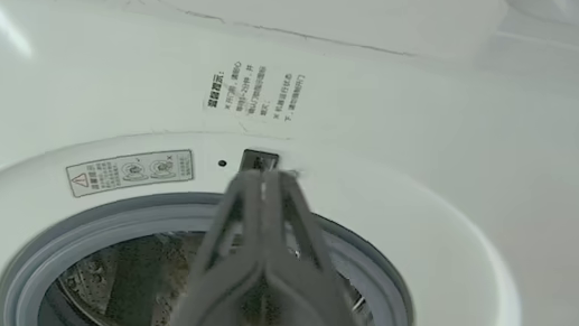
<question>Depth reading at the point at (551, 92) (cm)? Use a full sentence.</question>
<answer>The point at (551, 92) sits 30.6 centimetres from the camera.</answer>
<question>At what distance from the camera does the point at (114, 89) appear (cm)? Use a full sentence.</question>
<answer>Along the camera's viewing axis, the point at (114, 89) is 28.3 centimetres out.</answer>
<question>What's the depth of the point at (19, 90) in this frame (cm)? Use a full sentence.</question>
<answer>The depth at the point at (19, 90) is 28.1 centimetres.</answer>
